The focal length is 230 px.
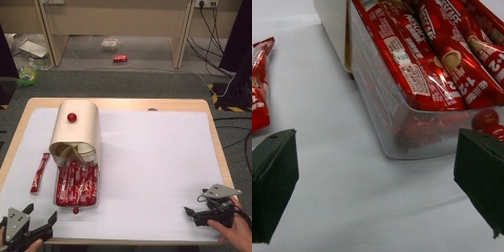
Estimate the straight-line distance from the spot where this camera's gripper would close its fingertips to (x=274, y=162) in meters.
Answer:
0.05

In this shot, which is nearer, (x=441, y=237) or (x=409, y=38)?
(x=441, y=237)

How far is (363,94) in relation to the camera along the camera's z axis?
0.18 meters

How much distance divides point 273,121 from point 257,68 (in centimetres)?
5.5

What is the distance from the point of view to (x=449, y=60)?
0.540ft

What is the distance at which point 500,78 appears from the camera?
16.2 cm

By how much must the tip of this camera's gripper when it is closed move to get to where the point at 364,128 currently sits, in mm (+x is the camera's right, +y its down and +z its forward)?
(-11, -5, 69)

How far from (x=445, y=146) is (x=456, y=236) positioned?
0.06 meters

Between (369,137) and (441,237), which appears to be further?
(369,137)

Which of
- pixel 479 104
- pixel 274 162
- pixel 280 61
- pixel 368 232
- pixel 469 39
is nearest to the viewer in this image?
pixel 274 162

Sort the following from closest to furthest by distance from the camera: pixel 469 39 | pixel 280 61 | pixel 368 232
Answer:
pixel 368 232
pixel 469 39
pixel 280 61

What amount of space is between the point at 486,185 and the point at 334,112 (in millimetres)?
136

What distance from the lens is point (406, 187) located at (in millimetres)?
151

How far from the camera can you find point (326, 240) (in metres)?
0.12

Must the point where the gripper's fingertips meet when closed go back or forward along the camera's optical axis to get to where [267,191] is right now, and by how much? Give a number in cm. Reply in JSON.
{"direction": "back", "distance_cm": 4.6}

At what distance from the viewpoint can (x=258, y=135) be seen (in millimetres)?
167

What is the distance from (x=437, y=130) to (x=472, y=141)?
46mm

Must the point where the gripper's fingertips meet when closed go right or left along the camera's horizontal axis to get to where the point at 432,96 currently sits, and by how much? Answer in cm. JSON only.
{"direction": "right", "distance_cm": 3.3}

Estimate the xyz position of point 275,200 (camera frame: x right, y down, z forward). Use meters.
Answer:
(-0.035, 0.025, 0.074)

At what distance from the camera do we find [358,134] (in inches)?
7.03

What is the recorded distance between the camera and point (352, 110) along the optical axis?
0.645 ft

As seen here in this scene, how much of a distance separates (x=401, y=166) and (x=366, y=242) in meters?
0.06

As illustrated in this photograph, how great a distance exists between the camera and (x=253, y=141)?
0.16 metres

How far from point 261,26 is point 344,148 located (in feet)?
0.78

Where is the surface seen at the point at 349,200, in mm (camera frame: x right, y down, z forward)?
(-18, 46, 141)

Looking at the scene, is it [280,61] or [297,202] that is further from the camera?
[280,61]

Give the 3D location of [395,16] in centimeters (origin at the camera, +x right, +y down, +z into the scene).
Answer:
(1.5, -9.5, 19.8)
